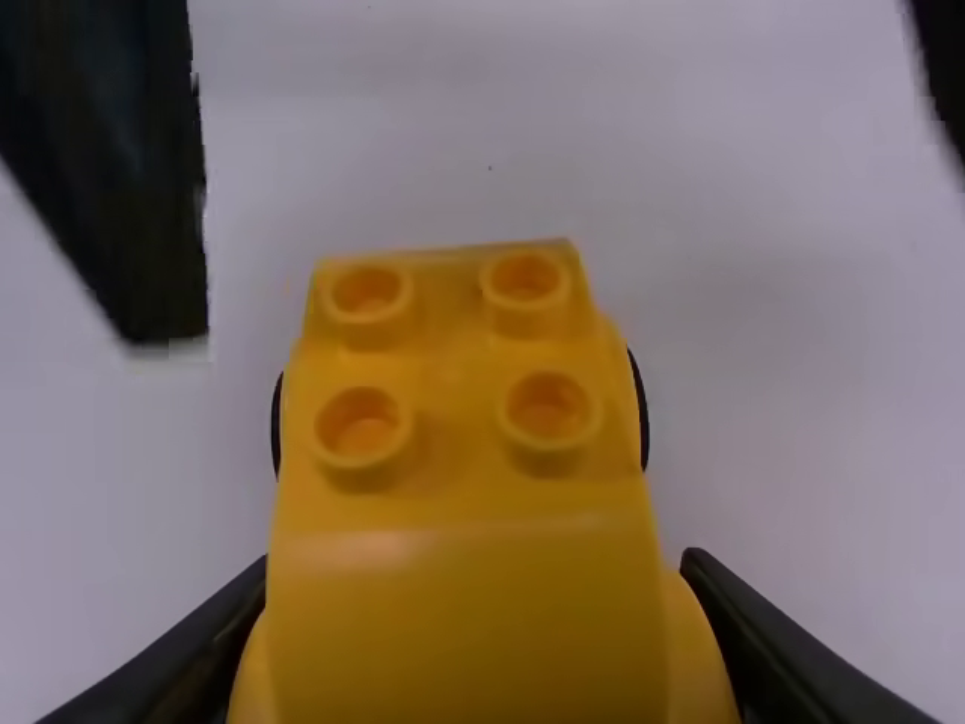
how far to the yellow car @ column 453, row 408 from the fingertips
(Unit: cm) About 4.3 cm from the yellow car @ column 453, row 408.
